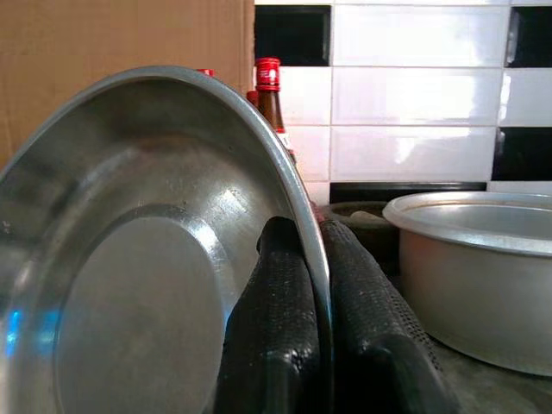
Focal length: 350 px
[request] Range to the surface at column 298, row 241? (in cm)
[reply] Roughly 7.7 cm from the viewpoint.
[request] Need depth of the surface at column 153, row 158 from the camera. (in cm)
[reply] It's roughly 15.4 cm from the lens.
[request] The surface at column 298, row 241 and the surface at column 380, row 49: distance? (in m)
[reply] They're about 0.580 m apart.
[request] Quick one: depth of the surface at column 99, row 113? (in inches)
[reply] The surface at column 99, row 113 sits about 5.5 in away.
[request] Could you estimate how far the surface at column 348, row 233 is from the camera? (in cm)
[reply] Approximately 8.2 cm.
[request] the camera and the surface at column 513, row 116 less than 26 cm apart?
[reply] no
